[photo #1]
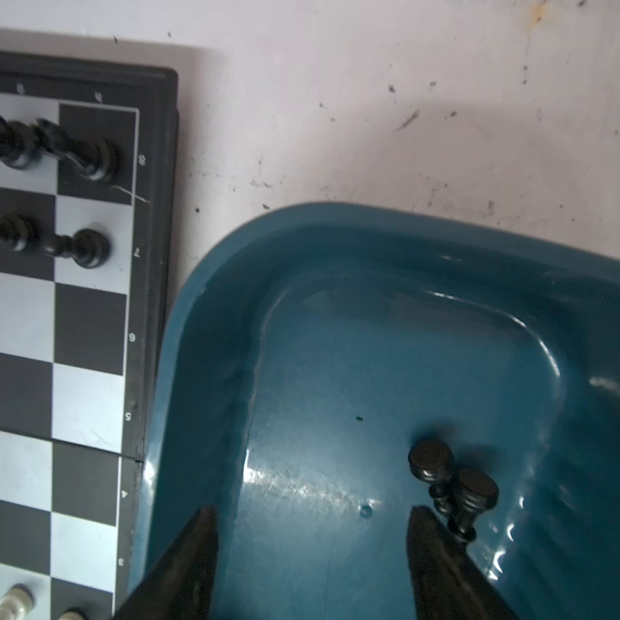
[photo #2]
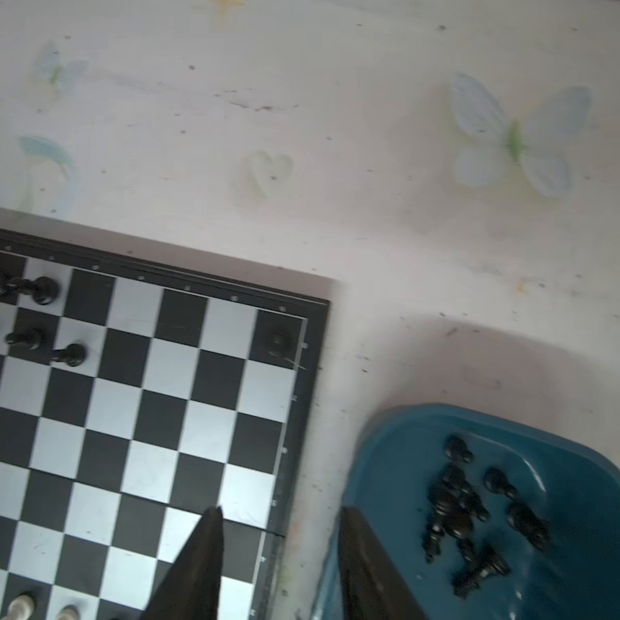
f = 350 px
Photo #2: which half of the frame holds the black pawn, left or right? left
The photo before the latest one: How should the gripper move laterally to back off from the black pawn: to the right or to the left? right
